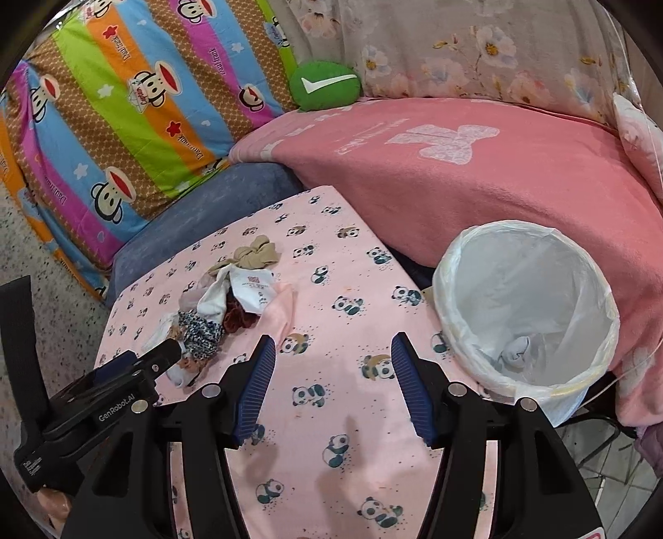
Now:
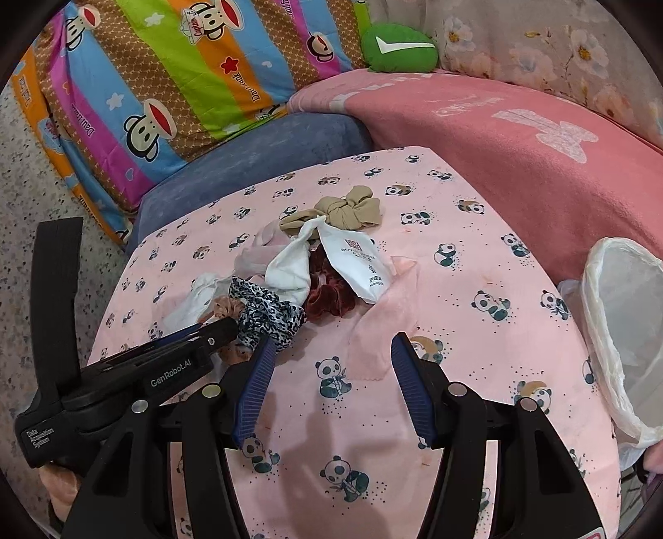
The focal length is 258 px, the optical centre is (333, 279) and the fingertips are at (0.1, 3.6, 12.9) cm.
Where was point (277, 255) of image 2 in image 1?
[204, 294]
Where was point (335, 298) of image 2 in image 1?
[240, 316]
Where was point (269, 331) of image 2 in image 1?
[202, 341]
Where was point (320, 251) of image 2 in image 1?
[231, 287]
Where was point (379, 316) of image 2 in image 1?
[264, 323]
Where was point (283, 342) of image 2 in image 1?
[211, 347]
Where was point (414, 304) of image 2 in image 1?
[286, 313]
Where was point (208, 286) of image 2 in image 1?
[168, 321]
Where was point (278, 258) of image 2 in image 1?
[205, 296]
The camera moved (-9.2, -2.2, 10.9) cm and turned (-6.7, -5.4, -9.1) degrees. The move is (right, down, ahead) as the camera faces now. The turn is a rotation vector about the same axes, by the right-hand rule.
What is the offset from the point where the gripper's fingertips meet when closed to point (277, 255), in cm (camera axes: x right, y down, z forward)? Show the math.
Match in image 1: (204, 294)
Lens distortion: too large to triangulate
Depth by eye: about 21.9 cm
Right of the camera = (x - centre x) * depth / focal length = (277 - 333) * 21.9 / 258 = -4.8 cm
Down from the camera = (y - centre y) * depth / focal length = (255 - 279) * 21.9 / 258 = -2.0 cm
Offset = (right, down, depth) - fingertips = (-4.8, -2.0, 21.9) - (0.1, 3.6, 12.9) = (-4.9, -5.6, 9.0) cm
Is that point where the fingertips would close? no
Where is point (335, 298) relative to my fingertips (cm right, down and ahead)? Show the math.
Match in image 1: (240, 316)
Lens distortion: too large to triangulate
Depth by eye: about 21.4 cm
Right of the camera = (x - centre x) * depth / focal length = (335 - 333) * 21.4 / 258 = 0.2 cm
Down from the camera = (y - centre y) * depth / focal length = (298 - 279) * 21.4 / 258 = 1.6 cm
Offset = (right, down, depth) - fingertips = (0.2, 1.6, 21.4) - (0.1, 3.6, 12.9) = (0.1, -2.0, 8.5) cm
Is that point where the fingertips would close? no
